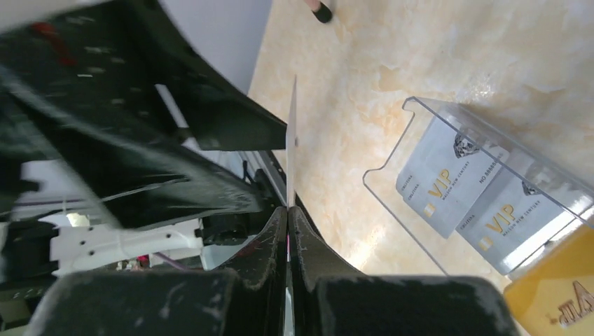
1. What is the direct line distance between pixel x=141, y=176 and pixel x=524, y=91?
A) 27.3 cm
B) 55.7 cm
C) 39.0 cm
A
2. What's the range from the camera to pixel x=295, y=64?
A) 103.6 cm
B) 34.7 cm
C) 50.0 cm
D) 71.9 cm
C
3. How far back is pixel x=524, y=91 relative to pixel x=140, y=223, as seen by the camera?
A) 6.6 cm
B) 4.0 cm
A
